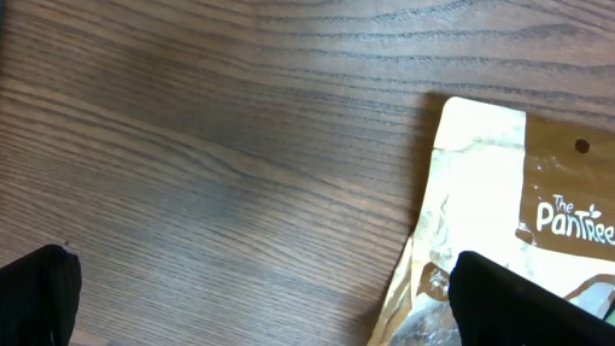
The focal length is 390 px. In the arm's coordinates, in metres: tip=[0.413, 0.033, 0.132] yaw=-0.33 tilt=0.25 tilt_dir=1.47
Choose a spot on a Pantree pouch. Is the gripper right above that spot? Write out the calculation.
Pantree pouch: at (531, 201)
Spot straight below the gripper: (273, 136)
Error right in the image ~ 0.130 m
Error up in the image ~ -0.022 m
Image right, in the arm's axes = (cos(yaw), sin(yaw)) = (cos(-0.33), sin(-0.33)) = (0.946, -0.324)
Image up, in the arm's axes = (-sin(yaw), cos(yaw)) = (0.324, 0.946)
Move = error right * image right + error up * image up = 0.130 * (0.946, -0.324) + (-0.022) * (0.324, 0.946) = (0.116, -0.063) m
Target = tip + move = (0.413, 0.033) + (0.116, -0.063) = (0.529, -0.030) m
Distance to move = sqrt(0.116**2 + (-0.063)**2) = 0.132 m
Lined up (within 0.02 m)? 0.132 >= 0.02, so no
